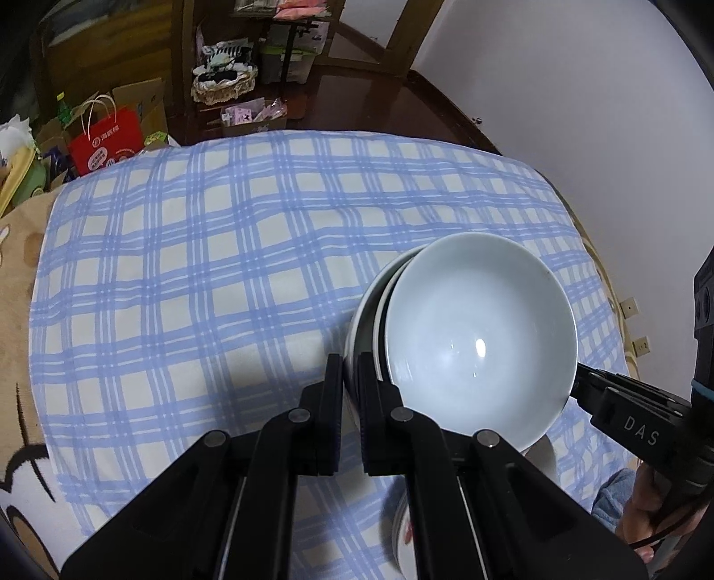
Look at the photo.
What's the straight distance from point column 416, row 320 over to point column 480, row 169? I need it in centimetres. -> I'd say 36.2 cm.
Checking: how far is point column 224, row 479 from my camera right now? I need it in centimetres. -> 5.4 cm or so.
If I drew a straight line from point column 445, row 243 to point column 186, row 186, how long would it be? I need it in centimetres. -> Around 26.2 cm.
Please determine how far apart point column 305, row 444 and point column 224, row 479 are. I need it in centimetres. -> It's about 2.7 cm.
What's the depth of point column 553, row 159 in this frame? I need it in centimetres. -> I'd estimate 98.4 cm.
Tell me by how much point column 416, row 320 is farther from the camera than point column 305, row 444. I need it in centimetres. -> About 6.4 cm further away.
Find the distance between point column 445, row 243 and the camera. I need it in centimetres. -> I'd estimate 13.1 cm.
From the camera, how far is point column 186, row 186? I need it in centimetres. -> The depth is 23.8 cm.
